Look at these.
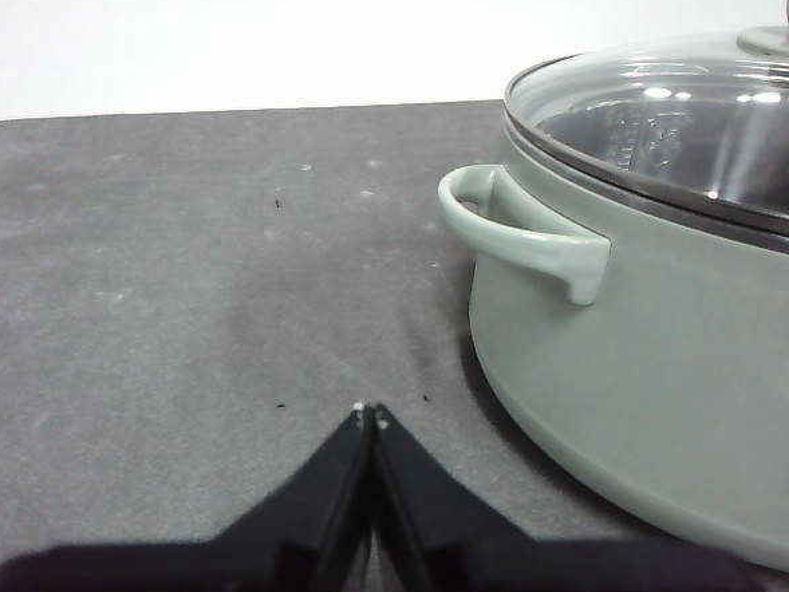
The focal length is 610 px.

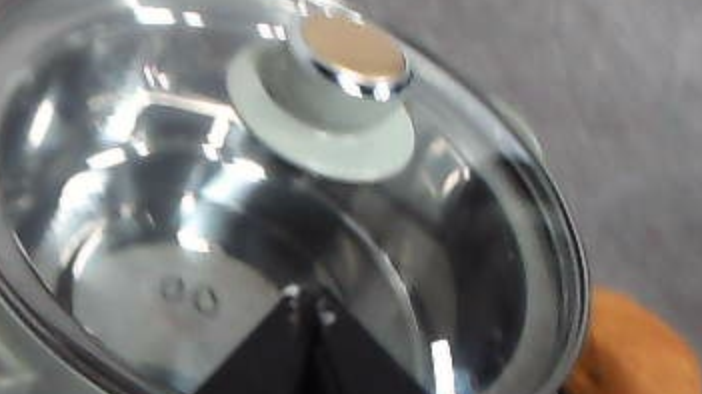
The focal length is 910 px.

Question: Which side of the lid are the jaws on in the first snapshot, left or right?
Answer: Left.

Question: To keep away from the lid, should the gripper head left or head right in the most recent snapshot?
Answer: Right.

